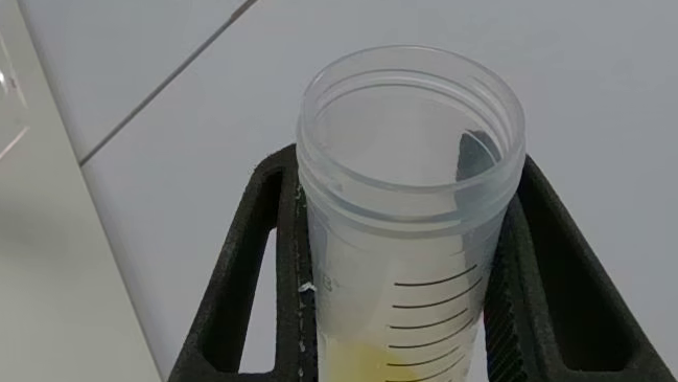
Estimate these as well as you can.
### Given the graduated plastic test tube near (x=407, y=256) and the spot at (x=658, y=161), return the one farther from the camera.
The spot at (x=658, y=161).

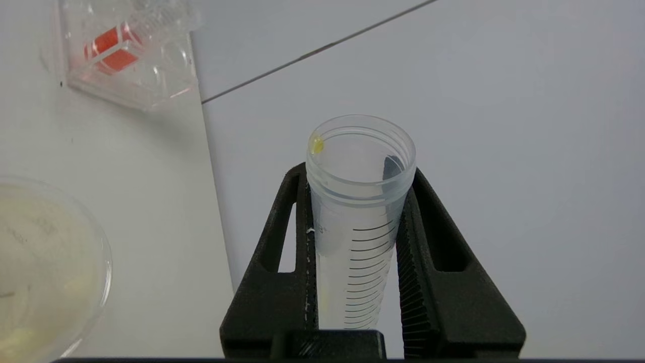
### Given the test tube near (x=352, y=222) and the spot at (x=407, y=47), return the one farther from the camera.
The spot at (x=407, y=47).

